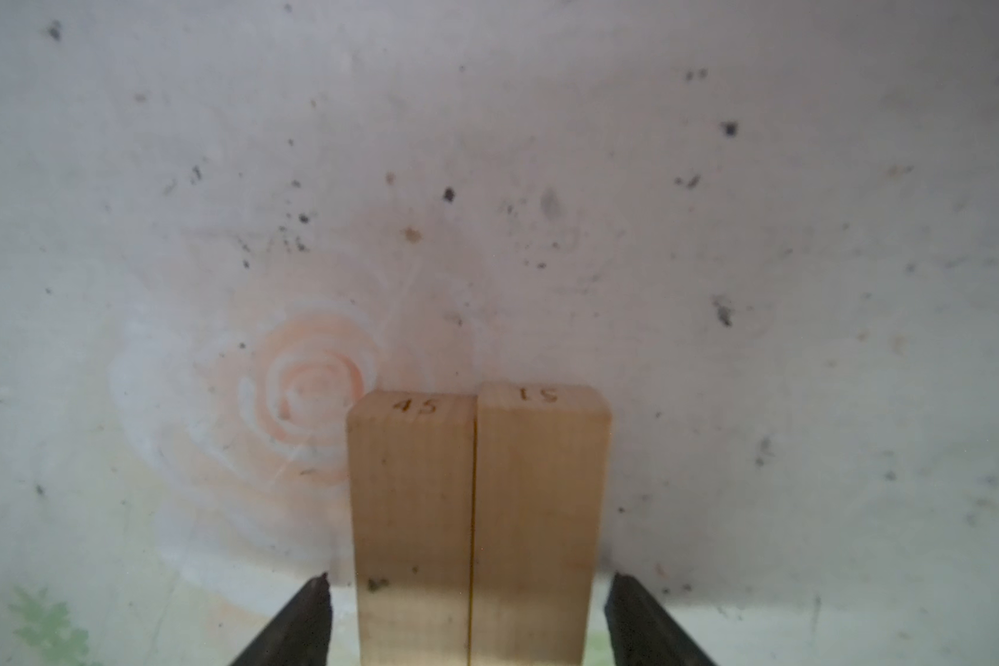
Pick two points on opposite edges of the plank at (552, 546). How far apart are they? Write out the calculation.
Physical span: about 2.4 cm
Edges: (474, 544), (596, 548)
Apparent span = sqrt((596 - 474)^2 + (548 - 544)^2) = 122 px
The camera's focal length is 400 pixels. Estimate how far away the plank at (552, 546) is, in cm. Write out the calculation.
Distance from the camera = focal length * physical span / apparent span = 400 * 2.4 / 122 = 7.9 cm
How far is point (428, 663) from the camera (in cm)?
9.0
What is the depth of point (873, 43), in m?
0.066
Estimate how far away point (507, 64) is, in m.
0.070
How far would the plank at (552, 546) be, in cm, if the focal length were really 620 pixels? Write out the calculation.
Distance from the camera = focal length * physical span / apparent span = 620 * 2.4 / 122 = 12.2 cm
